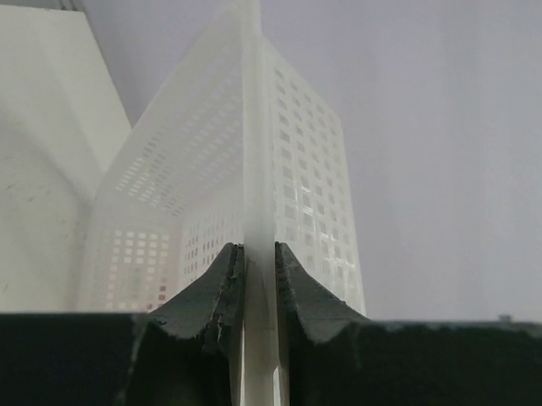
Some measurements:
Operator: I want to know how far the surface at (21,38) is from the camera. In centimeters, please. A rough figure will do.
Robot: Its depth is about 40 cm.
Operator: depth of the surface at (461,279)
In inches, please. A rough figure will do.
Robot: Approximately 29 in.
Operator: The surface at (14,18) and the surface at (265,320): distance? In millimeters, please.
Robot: Best guess: 464 mm.
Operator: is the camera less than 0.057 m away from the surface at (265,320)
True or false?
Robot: false
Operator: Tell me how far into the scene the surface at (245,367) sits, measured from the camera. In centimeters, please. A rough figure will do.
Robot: It's about 11 cm away.
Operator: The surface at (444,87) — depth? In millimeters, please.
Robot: Around 580 mm.
